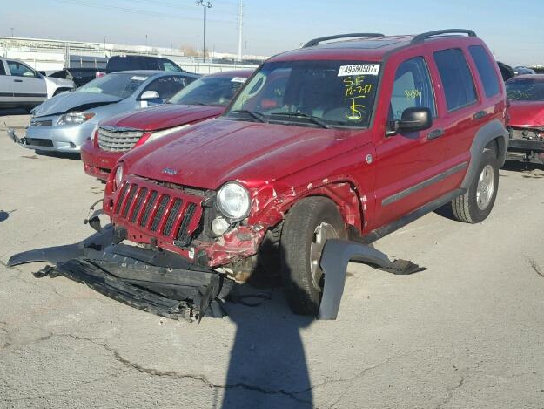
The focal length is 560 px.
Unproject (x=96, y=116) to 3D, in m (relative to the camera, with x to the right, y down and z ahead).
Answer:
(-2.98, -1.49, 9.55)

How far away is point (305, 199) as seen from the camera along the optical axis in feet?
13.1

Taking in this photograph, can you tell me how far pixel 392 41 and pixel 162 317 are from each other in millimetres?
3341

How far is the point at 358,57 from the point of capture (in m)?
4.94

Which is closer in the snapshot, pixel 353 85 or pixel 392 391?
pixel 392 391

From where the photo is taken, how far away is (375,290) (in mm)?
4606

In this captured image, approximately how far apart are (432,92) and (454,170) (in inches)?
34.1

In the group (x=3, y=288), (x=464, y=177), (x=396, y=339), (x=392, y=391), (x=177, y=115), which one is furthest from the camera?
(x=177, y=115)

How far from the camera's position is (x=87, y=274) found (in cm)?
406

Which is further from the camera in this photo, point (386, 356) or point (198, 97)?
point (198, 97)

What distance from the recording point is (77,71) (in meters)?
18.6

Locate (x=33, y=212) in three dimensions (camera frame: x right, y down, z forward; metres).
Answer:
(-2.84, 0.09, 6.70)

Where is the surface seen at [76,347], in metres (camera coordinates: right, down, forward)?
(-1.27, 0.92, 3.65)

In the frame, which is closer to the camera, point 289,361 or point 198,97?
point 289,361

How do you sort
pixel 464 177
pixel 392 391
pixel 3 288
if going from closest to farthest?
pixel 392 391, pixel 3 288, pixel 464 177

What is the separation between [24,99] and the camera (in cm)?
1755

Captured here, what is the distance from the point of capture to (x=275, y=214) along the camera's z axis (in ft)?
12.4

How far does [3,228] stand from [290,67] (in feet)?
11.5

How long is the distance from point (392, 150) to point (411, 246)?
146 centimetres

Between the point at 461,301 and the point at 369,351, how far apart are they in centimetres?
119

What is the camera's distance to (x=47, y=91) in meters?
17.9

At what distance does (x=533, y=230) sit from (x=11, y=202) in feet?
20.6

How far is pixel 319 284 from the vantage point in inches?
160
